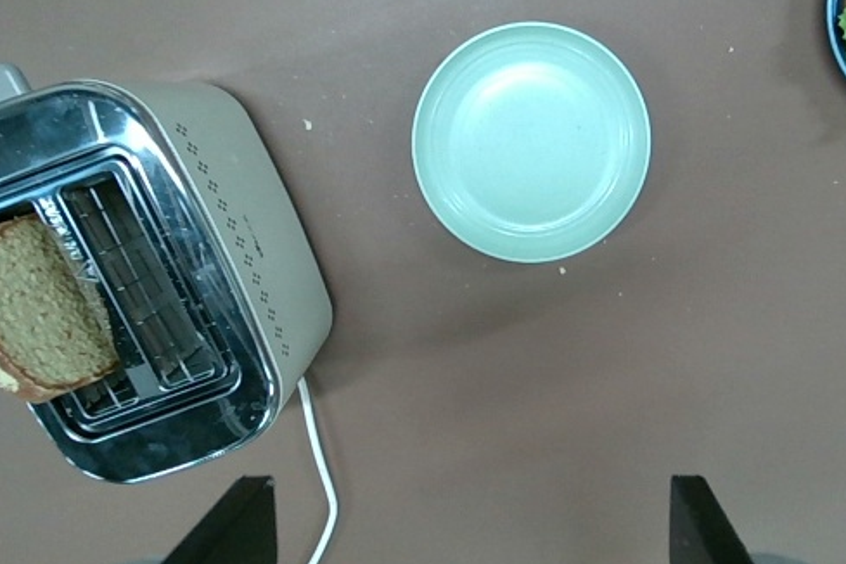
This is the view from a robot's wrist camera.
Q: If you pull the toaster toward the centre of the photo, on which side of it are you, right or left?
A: right
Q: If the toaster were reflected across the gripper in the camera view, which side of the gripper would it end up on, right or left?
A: right
